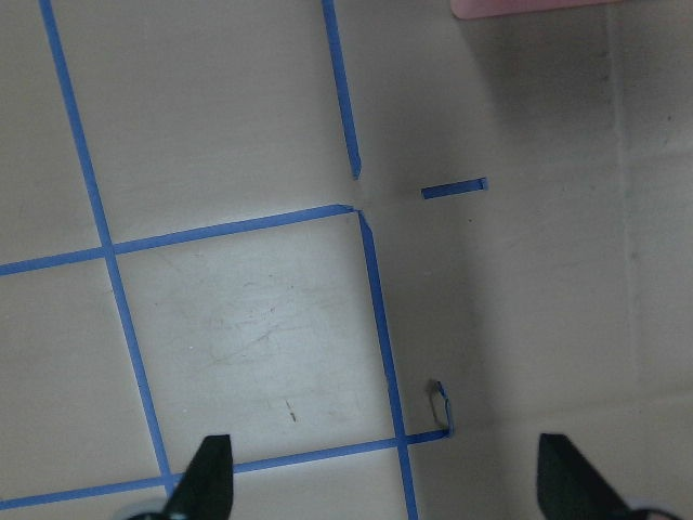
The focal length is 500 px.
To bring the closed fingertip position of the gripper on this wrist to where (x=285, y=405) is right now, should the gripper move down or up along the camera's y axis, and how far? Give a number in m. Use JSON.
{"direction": "down", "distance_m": 0.084}

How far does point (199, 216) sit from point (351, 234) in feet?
0.462

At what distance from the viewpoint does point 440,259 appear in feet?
1.548

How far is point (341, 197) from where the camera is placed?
1.513 ft

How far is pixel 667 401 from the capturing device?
49.8 centimetres

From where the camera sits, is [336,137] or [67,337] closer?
[336,137]

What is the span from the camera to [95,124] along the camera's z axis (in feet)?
1.467

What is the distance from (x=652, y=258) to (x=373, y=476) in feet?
1.130

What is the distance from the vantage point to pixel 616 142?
45.5 centimetres

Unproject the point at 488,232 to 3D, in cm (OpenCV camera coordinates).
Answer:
(13.0, -2.8, 46.8)

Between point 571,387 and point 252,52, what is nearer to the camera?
point 252,52

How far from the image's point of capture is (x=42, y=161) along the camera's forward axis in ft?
1.485

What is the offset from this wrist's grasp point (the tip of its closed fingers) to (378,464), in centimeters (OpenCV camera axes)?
(1.7, 14.7, 34.7)

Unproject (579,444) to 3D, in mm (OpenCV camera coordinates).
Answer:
(233, 184, 506)

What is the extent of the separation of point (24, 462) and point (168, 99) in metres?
0.389

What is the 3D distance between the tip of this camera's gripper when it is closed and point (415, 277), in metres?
0.321

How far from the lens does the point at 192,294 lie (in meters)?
0.476

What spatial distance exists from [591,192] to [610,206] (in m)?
0.022

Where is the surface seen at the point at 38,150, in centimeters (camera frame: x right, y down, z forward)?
(-28.0, -10.1, 45.1)

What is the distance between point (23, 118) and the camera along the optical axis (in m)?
0.445

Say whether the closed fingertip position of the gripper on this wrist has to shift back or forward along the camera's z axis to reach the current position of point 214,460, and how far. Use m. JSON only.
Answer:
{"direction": "back", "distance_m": 0.032}

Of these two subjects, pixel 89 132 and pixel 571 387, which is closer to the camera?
pixel 89 132

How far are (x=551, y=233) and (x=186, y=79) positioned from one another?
0.359 metres

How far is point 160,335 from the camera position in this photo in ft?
1.583

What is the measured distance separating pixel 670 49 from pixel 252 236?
40.9cm
